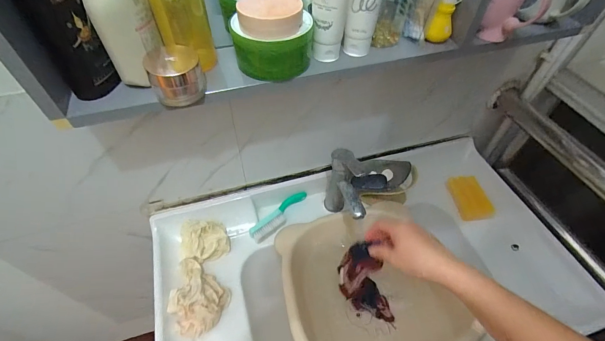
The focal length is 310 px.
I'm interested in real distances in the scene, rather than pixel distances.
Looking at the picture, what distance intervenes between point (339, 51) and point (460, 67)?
1.091ft

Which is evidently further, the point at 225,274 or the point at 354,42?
the point at 225,274

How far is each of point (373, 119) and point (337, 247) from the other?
0.295m

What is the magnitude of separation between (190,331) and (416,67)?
24.48 inches

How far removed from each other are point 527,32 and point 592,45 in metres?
0.249

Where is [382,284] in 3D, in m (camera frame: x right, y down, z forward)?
(0.170, 0.243, 0.651)

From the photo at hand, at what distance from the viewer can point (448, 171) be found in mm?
763

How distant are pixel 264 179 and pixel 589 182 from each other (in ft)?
2.099

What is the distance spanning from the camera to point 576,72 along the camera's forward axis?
2.122ft

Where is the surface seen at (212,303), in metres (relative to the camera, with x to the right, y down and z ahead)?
(-0.160, 0.236, 0.544)

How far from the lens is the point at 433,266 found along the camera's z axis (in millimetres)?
393

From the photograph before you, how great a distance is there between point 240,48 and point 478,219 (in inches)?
24.69

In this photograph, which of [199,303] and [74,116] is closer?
[74,116]

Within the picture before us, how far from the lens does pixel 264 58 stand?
38.7 centimetres

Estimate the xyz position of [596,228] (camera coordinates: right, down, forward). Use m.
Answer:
(0.684, 0.134, 0.712)

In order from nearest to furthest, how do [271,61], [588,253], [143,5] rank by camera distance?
[143,5] → [271,61] → [588,253]

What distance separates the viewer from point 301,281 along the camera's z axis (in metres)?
0.639

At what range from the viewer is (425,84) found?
24.44 inches

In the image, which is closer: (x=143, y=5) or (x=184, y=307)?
(x=143, y=5)

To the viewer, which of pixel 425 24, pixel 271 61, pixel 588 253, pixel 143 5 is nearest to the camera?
pixel 143 5

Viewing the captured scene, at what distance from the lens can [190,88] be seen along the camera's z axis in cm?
36.0

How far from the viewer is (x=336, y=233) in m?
0.705

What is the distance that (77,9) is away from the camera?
12.16 inches
